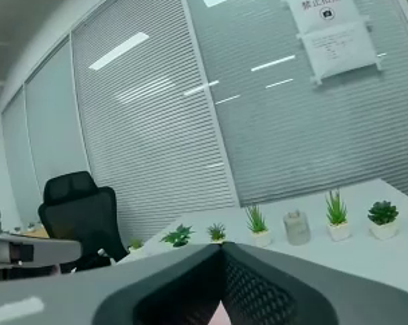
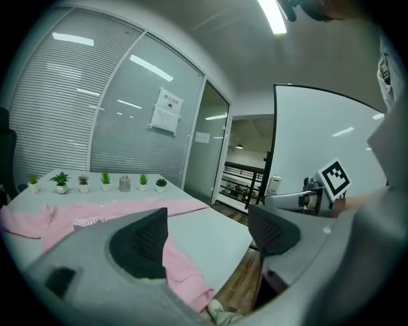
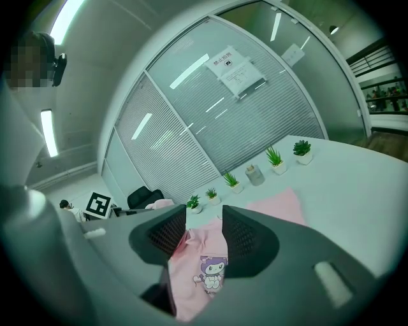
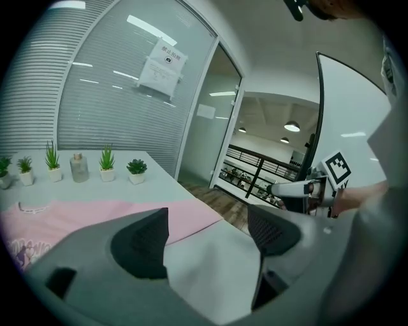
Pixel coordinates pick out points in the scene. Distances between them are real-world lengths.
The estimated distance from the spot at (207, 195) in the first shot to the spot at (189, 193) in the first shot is 4.3 inches.
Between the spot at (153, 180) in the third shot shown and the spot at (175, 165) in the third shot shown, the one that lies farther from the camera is the spot at (153, 180) in the third shot shown.
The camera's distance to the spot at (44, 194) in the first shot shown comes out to 43.6 inches.
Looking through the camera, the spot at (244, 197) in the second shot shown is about 84.4 inches away.
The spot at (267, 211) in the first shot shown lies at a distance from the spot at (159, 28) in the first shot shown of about 47.5 inches.
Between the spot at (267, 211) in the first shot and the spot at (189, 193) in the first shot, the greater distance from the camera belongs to the spot at (189, 193) in the first shot.
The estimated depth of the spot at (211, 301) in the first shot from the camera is 3.8 inches.
